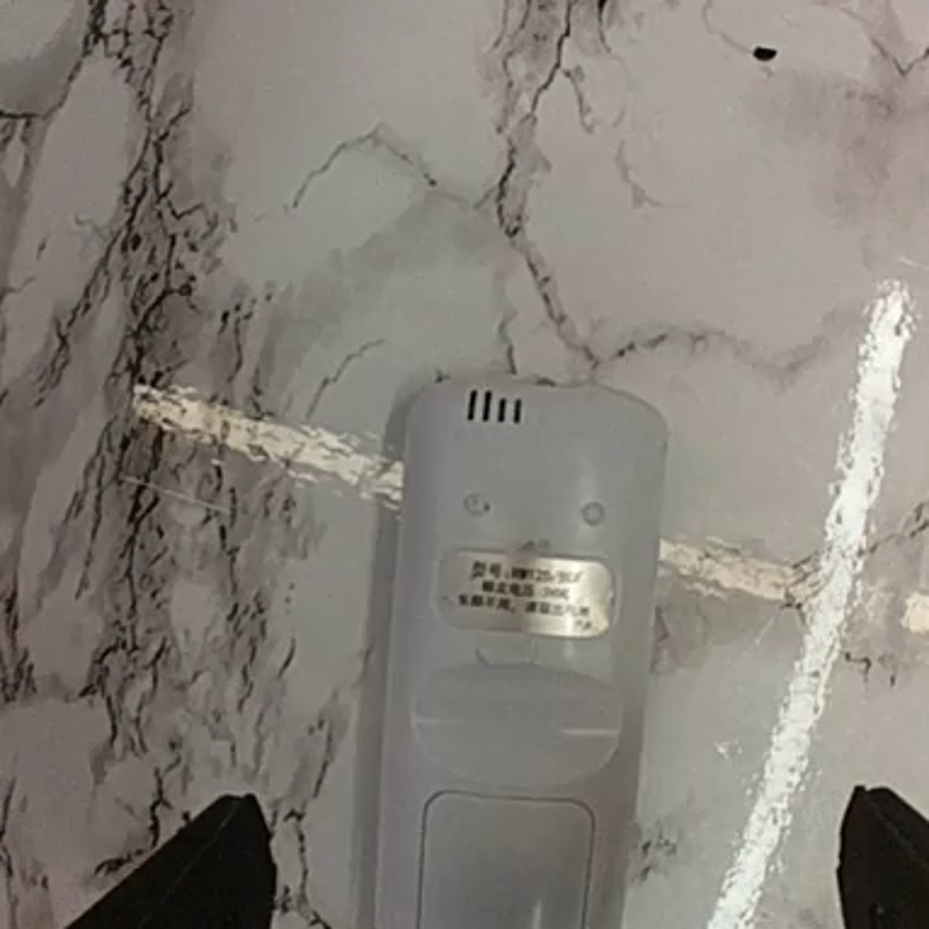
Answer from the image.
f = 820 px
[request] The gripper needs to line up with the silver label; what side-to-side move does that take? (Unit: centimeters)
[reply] 1.0 cm to the left
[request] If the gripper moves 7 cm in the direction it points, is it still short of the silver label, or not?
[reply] no
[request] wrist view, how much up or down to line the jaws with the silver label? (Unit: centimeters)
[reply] 1.1 cm up
